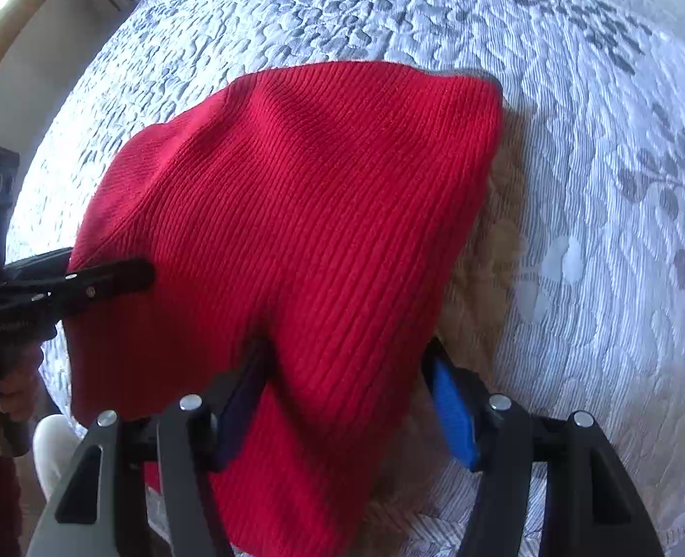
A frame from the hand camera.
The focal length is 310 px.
Tell me: the point at <302, 282> or the point at <110, 210>, which is nearer the camera?
=> The point at <302, 282>
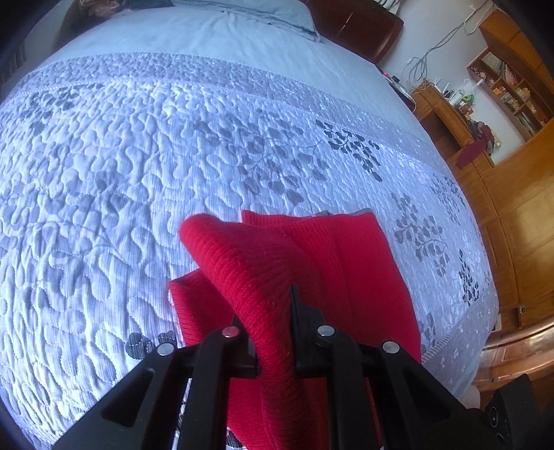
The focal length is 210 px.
Tell me: the point at <240, 190> or the point at <110, 290>, which is nearer the camera?
=> The point at <110, 290>
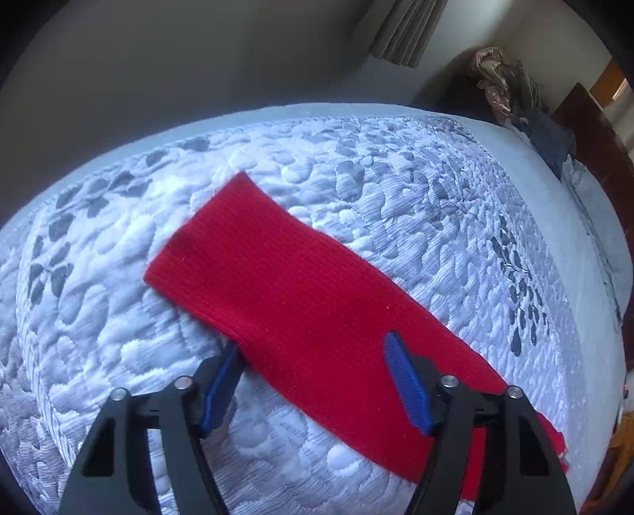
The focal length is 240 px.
Tell me: the point at <473, 149> or the point at <425, 162>, which is nearer the camera?
=> The point at <425, 162>
